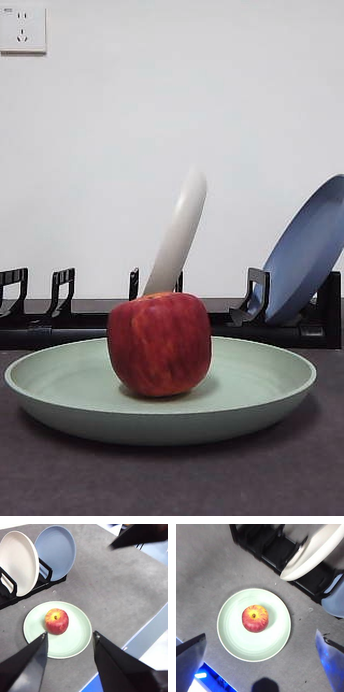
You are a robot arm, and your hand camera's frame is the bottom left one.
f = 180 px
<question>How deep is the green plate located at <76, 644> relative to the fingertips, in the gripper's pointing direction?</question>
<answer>0.332 m</answer>
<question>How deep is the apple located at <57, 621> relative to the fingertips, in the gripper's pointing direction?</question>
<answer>0.330 m</answer>
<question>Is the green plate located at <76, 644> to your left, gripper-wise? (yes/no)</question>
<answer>no</answer>
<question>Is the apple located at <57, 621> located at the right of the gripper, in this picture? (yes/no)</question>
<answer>no</answer>
